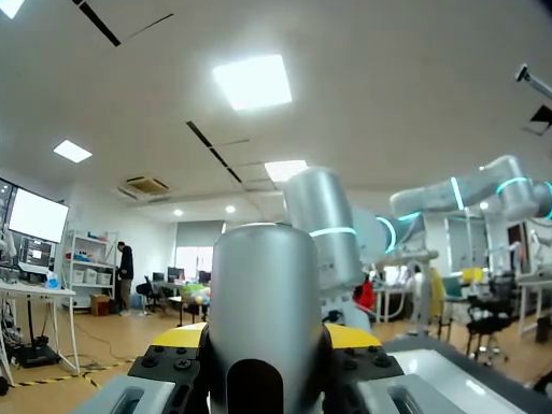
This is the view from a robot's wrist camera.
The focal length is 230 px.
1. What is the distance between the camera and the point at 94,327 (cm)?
approx. 219.5 centimetres
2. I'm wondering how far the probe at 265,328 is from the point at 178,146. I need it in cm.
approx. 314.0 centimetres
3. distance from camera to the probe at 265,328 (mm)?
approx. 75 millimetres
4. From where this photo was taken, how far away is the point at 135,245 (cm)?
approx. 466.9 centimetres
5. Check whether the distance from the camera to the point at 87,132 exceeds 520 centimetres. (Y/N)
N
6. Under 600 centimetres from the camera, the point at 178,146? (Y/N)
Y
